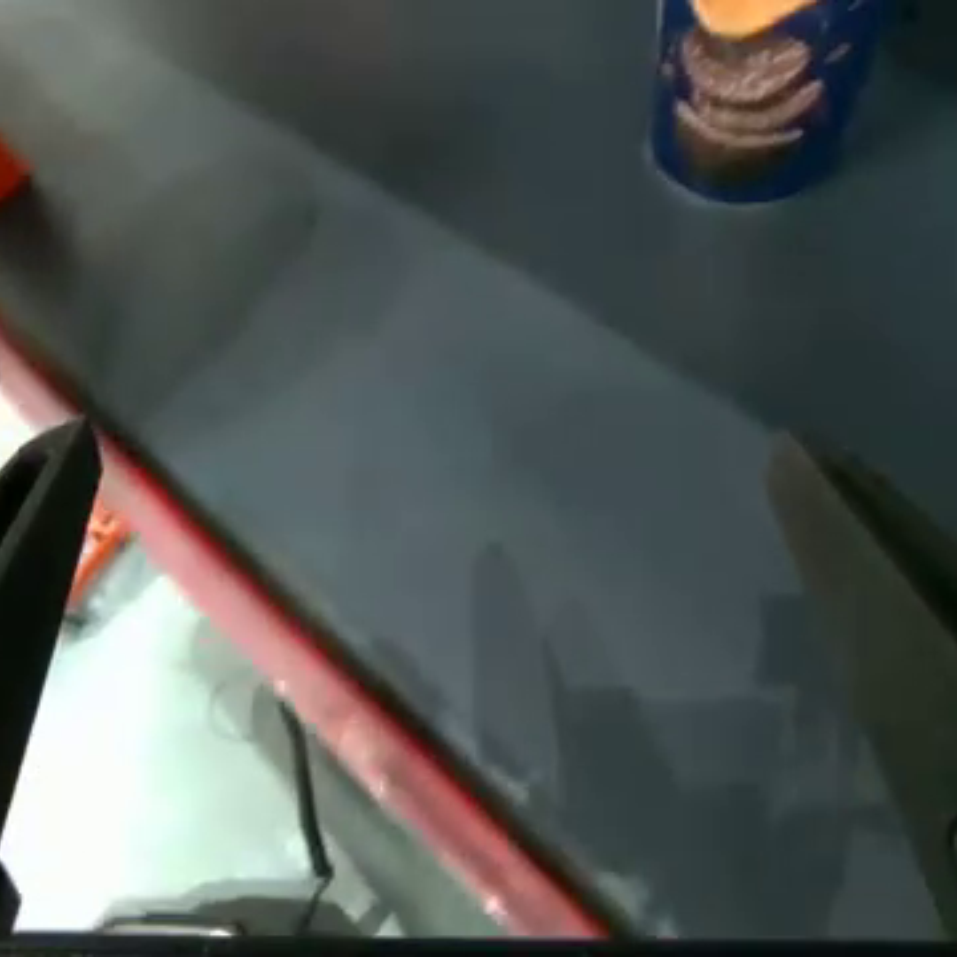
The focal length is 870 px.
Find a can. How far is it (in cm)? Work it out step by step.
Position in the image: (766, 91)
Opposite edges: (652, 102), (854, 102)
Size in the image = 854 - 652 = 202 px
Physical size ≈ 6.4 cm
Distance = focal length · physical size / size in the image = 870 · 6.4 / 202 = 27.6 cm
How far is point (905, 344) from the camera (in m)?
0.288
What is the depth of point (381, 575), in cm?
29.4
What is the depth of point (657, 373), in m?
0.304
